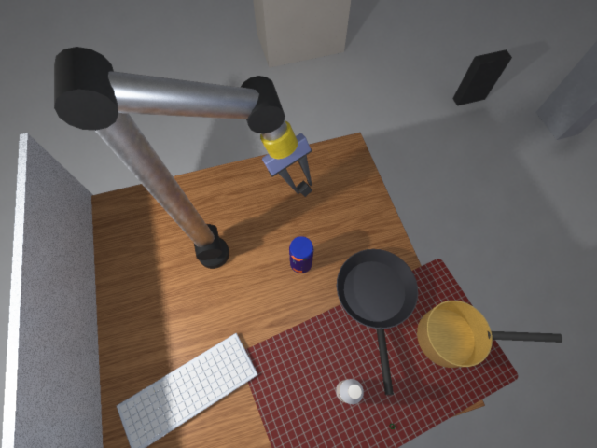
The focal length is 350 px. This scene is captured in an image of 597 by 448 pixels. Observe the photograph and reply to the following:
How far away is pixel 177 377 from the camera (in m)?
0.96

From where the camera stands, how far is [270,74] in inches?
98.45

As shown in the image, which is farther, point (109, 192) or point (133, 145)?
point (109, 192)

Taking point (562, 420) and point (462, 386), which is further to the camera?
point (562, 420)

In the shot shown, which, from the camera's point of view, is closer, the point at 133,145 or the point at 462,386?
the point at 133,145

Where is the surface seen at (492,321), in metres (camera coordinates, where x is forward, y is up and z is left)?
(1.775, -0.490, -0.977)

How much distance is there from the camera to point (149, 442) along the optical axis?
90.2 cm

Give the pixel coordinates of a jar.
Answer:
(301, 255)

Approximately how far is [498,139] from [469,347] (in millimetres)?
1724

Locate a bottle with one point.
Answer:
[350,391]

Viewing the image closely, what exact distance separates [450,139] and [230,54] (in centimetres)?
165.4

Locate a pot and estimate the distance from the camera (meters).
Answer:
(465, 335), 1.022 meters

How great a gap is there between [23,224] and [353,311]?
87.6cm

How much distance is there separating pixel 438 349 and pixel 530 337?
0.23 m

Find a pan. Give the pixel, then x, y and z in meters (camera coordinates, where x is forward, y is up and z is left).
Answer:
(378,296), at (1.070, -0.219, -0.242)

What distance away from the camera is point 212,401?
0.94 metres

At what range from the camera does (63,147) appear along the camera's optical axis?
2.23 metres

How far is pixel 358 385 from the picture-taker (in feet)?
2.80

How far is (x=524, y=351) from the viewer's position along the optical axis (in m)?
1.72

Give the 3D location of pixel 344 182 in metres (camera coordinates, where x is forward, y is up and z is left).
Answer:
(1.249, 0.147, -0.163)

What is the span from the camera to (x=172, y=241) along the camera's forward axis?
3.789 feet
